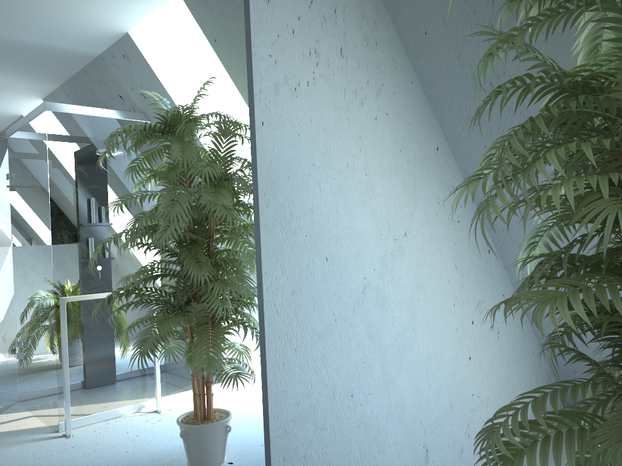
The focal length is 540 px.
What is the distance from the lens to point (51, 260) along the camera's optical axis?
4.39 ft

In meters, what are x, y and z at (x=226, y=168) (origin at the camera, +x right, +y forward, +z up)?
(-0.27, 1.69, 0.20)

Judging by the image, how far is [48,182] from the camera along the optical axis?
1.34 metres

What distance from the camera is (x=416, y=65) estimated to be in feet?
7.53

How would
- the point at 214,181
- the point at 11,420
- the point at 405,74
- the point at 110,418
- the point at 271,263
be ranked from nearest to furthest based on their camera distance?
the point at 11,420 → the point at 110,418 → the point at 214,181 → the point at 271,263 → the point at 405,74

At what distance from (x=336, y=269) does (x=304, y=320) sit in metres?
0.23

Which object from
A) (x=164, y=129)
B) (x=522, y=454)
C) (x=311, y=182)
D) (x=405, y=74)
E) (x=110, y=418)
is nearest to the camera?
(x=522, y=454)

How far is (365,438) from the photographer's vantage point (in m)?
2.03

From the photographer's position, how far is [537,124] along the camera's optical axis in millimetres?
1186

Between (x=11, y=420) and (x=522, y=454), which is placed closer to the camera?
(x=522, y=454)

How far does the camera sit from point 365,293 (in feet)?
6.77

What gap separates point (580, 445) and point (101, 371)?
1.13 meters

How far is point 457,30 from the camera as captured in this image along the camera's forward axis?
209 cm

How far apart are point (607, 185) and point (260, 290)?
3.53 ft

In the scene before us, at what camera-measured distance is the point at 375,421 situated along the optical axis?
207 centimetres

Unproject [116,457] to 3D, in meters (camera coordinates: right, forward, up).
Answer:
(-0.52, 1.43, -0.59)

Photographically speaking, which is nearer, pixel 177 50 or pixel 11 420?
pixel 11 420

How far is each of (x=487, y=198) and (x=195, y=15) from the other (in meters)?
1.04

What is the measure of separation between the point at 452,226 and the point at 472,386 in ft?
2.50

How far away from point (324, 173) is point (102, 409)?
3.44 feet

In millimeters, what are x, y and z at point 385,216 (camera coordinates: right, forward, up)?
(298, 2158, 67)

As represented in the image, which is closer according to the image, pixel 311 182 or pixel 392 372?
pixel 311 182

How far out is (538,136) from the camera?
1463 mm
